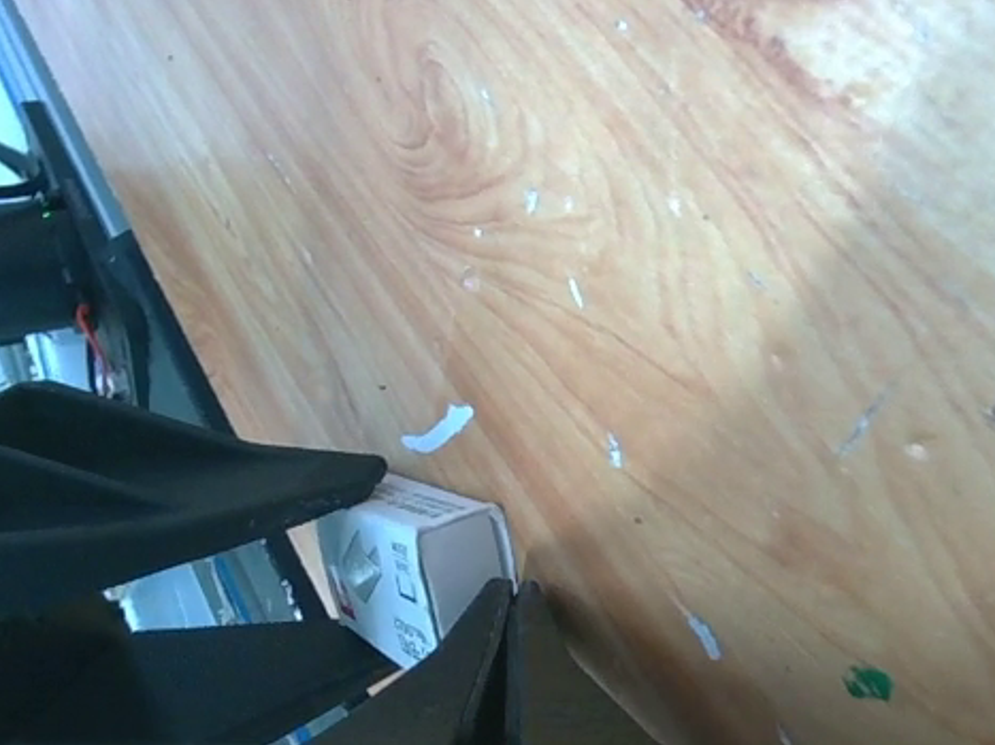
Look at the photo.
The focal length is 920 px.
Question: How far does the arm still need to advance before the fingertips are even with the small white box at (416, 548)? [inches]
Answer: Approx. 0.2 inches.

Question: I need to line up with the small white box at (416, 548). How far sideways? [inches]
Answer: 0.6 inches left.

